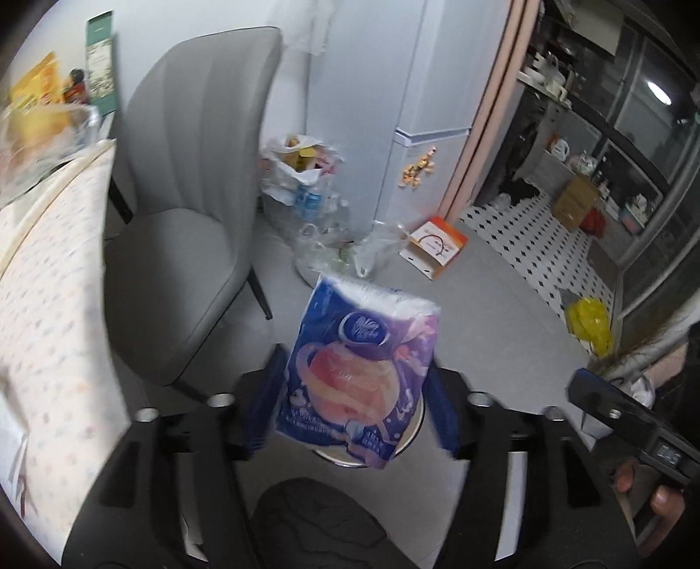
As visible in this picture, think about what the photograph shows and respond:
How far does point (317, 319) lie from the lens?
9.8 centimetres

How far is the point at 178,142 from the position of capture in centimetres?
49.5

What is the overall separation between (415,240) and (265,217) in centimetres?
71.4

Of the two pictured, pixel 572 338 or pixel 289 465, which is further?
pixel 572 338

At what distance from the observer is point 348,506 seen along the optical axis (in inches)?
10.87

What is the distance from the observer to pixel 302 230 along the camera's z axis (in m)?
0.885

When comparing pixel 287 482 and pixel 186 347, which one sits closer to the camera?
pixel 287 482

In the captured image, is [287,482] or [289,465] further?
[289,465]

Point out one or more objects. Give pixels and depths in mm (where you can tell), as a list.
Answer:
- grey chair (188, 197): 599 mm
- dotted cloth (53, 285)
- orange box (438, 245): 1128 mm
- yellow bag (589, 322)
- fridge (420, 153): 802 mm
- white round bin (411, 433)

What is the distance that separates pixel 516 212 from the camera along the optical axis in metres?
1.667

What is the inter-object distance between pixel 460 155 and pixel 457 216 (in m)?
0.347

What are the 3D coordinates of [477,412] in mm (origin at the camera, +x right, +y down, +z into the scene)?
(37, 38, 65)

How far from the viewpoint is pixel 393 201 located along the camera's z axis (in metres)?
0.917

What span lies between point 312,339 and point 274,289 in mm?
967

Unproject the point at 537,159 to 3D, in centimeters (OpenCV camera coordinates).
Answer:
(177.0, -113.8, 189.7)

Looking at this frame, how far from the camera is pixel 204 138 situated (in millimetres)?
476

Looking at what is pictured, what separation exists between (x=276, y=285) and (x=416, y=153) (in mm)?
709

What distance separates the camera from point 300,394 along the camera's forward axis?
0.308 ft
